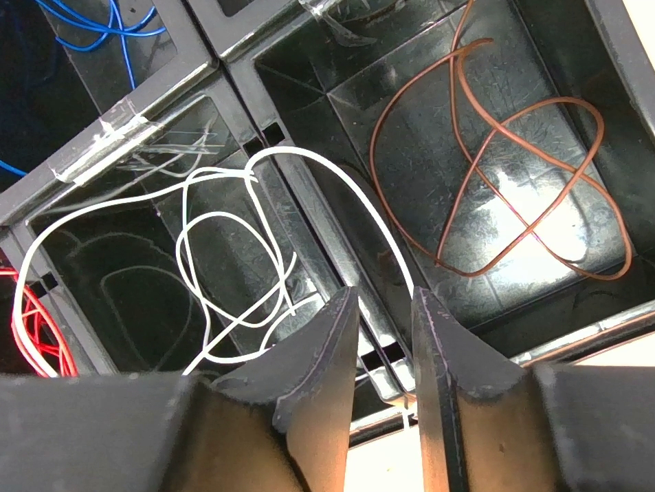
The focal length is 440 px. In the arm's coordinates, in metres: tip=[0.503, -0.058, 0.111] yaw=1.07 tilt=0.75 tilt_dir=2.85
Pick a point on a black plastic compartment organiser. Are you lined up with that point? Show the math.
Black plastic compartment organiser: pixel (47, 104)
Spot straight below the gripper: (390, 287)
Error right in the picture ≈ -0.190 m
Error up in the picture ≈ 0.080 m
Picture right, in the arm's axes = (cos(yaw), sin(yaw)) = (cos(1.07), sin(1.07)) = (0.480, 0.877)
Picture up, in the arm's axes = (-sin(yaw), cos(yaw)) = (-0.877, 0.480)
Move = error right × picture right + error up × picture up = -0.190 × (0.480, 0.877) + 0.080 × (-0.877, 0.480) = (-0.161, -0.128) m
Target = tip + move = (0.503, -0.058) + (-0.161, -0.128) = (0.342, -0.186) m
Distance to move = √((-0.161)² + (-0.128)²) = 0.206 m
Lined up (within 0.02 m)? 0.206 ≥ 0.02, so no
